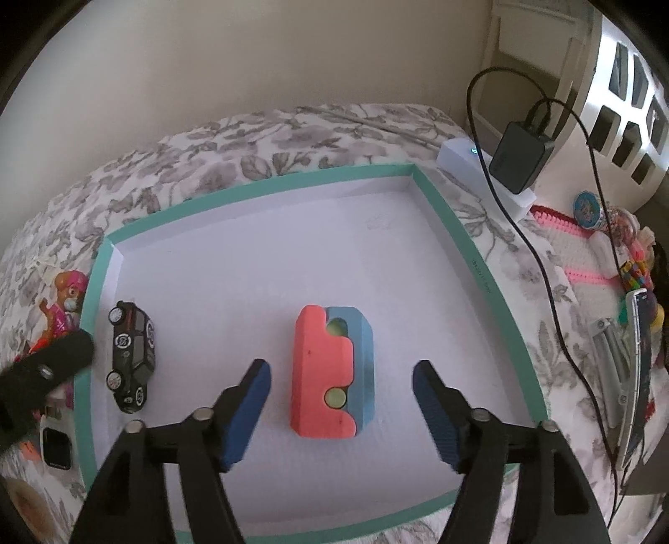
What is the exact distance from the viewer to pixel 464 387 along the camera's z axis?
0.440 feet

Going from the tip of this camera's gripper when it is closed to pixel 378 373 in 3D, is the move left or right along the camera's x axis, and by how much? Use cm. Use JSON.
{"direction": "right", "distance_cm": 2.1}

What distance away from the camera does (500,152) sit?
0.175 m

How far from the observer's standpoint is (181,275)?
16.9cm

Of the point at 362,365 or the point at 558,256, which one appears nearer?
the point at 362,365

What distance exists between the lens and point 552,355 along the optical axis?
0.472ft

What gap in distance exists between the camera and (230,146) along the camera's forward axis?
26.3cm

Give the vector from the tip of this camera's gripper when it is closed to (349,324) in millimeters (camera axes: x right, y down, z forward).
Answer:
(4, -21, 5)

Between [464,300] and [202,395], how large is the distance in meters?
0.180

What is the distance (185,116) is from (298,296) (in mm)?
436

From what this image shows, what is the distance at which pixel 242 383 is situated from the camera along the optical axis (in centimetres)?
9.0

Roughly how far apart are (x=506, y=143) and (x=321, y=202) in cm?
17.8

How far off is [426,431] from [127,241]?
272mm

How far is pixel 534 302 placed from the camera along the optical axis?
6.52 inches

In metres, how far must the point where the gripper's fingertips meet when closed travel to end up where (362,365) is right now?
0.012

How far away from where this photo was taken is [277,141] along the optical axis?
26.4cm

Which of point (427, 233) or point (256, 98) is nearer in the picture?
point (427, 233)

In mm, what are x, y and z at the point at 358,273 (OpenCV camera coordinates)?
(13, -14, 172)

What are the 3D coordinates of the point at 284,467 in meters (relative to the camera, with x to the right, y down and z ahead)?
(-0.029, 0.092, 0.113)

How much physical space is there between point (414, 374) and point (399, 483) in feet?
0.218

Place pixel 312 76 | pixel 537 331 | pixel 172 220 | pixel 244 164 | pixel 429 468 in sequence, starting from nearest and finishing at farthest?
pixel 429 468 → pixel 537 331 → pixel 172 220 → pixel 244 164 → pixel 312 76

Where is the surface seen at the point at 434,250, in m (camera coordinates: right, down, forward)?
(0.072, -0.034, 0.183)

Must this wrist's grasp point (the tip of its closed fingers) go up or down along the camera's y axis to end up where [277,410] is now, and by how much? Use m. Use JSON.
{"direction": "down", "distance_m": 0.027}

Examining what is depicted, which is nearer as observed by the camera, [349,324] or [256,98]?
[349,324]

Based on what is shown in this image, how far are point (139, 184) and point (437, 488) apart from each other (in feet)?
1.408

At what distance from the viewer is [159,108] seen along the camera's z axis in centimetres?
28.2

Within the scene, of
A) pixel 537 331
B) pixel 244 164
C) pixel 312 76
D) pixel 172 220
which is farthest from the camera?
pixel 312 76
